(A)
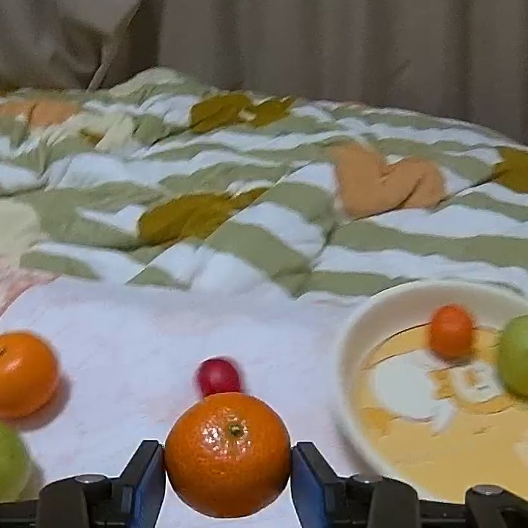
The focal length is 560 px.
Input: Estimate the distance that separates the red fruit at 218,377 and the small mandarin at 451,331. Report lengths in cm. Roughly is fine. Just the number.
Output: 16
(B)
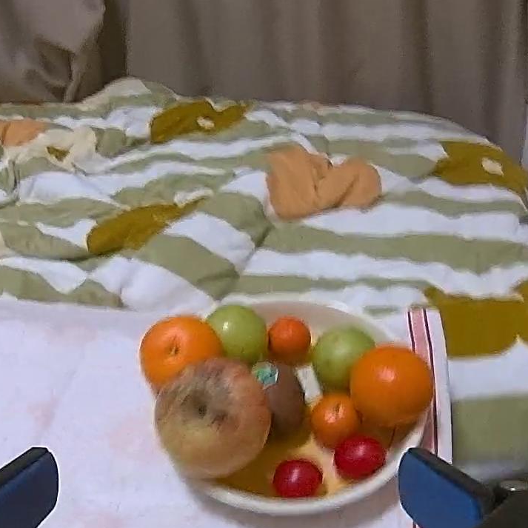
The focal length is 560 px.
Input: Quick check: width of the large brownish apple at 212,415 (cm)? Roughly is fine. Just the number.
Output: 7
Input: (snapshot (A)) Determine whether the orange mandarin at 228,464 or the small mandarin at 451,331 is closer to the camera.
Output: orange mandarin
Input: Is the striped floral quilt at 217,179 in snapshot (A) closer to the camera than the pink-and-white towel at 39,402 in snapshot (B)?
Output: nope
